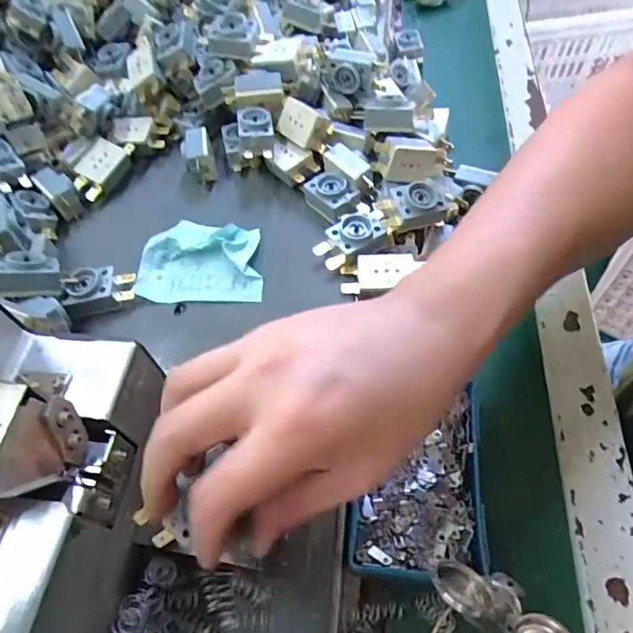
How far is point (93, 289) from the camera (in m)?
0.33
